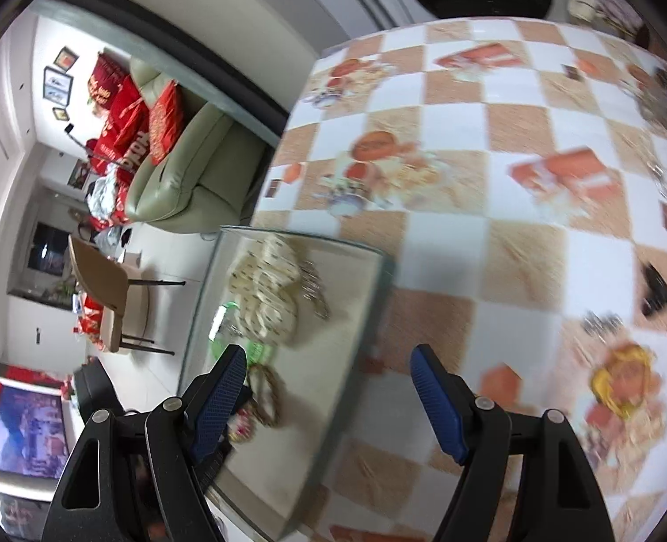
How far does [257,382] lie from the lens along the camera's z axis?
0.25 m

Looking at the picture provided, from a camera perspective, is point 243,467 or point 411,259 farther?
point 243,467

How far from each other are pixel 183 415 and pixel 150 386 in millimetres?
2100

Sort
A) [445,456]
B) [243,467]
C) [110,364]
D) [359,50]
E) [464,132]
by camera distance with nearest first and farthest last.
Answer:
[445,456] → [464,132] → [243,467] → [359,50] → [110,364]

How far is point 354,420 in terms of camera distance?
7.68 inches

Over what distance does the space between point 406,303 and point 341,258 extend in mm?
71

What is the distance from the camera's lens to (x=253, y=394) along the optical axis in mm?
248

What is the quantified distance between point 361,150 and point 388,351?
0.20 m

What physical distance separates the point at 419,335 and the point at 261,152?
3.778ft

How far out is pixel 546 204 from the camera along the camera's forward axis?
155 mm

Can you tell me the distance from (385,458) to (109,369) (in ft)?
11.55

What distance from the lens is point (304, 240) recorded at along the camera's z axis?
9.57 inches

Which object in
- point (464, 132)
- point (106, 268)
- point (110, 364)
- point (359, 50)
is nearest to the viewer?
point (464, 132)

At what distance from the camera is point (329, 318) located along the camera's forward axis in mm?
229

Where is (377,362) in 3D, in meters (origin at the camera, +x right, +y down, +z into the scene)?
(0.034, 0.070, 0.200)

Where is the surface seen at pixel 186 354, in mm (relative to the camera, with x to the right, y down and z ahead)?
(-180, 102, 288)

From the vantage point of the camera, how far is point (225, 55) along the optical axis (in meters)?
0.62

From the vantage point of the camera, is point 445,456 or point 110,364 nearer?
point 445,456

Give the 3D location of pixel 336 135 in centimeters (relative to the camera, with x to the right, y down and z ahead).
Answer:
(0.4, -15.6, 28.9)

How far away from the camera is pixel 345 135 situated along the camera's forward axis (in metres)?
0.28

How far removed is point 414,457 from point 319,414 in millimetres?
89

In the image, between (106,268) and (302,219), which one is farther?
(106,268)

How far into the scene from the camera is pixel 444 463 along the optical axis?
148mm
